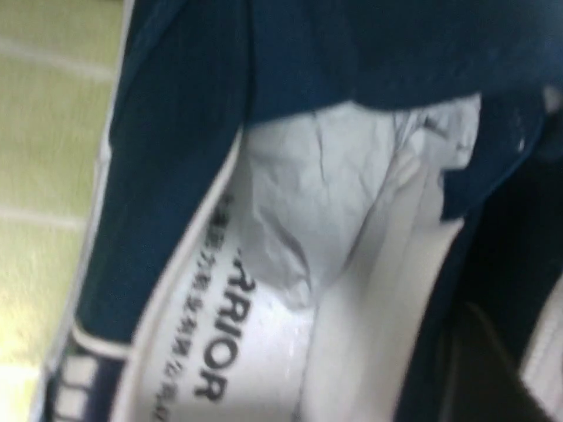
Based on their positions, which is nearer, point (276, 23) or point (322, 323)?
point (276, 23)

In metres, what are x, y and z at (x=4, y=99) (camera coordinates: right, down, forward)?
(-0.064, -0.026, 0.126)

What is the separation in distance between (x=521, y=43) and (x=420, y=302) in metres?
0.056

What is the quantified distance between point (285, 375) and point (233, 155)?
0.229 ft

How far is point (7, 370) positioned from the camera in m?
0.133

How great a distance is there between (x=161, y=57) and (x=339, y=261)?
0.062 m

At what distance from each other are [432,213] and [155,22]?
2.69 inches

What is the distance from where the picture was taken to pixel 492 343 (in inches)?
3.61

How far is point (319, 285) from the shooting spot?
131mm

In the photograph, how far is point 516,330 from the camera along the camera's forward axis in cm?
11.2

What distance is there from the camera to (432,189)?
11.5 cm

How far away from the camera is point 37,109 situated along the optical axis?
129 mm

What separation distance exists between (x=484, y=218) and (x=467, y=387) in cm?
5.2

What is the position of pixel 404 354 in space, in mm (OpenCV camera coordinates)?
(26, 31, 113)

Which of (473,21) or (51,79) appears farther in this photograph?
(51,79)

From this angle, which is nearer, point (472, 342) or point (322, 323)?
point (472, 342)

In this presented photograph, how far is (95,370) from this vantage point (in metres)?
0.077

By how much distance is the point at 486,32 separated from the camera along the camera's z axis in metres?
0.079

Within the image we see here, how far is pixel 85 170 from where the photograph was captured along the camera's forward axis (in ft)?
0.440

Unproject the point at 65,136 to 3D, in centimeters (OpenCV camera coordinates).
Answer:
(-5.2, -1.8, 13.1)

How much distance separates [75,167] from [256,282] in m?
0.053
